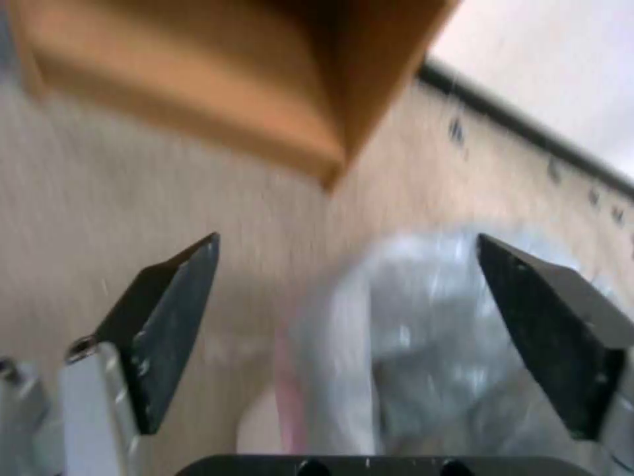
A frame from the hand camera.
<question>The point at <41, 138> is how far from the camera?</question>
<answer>Looks like 0.358 meters.</answer>
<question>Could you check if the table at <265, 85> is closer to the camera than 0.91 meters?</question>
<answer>Yes.</answer>
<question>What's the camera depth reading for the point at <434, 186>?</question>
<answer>Roughly 0.660 meters.</answer>
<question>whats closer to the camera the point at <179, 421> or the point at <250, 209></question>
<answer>The point at <179, 421> is closer.</answer>
